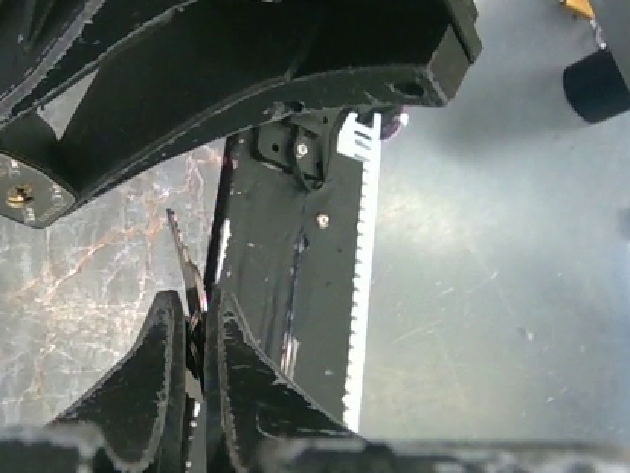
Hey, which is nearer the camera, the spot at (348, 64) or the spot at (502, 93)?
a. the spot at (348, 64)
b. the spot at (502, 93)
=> a
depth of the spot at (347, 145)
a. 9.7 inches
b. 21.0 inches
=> b
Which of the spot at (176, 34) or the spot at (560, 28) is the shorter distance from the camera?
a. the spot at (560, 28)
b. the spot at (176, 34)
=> b
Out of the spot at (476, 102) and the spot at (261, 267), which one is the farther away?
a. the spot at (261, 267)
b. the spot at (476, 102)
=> b
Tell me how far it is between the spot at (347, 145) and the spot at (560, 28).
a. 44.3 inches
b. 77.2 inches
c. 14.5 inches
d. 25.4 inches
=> c
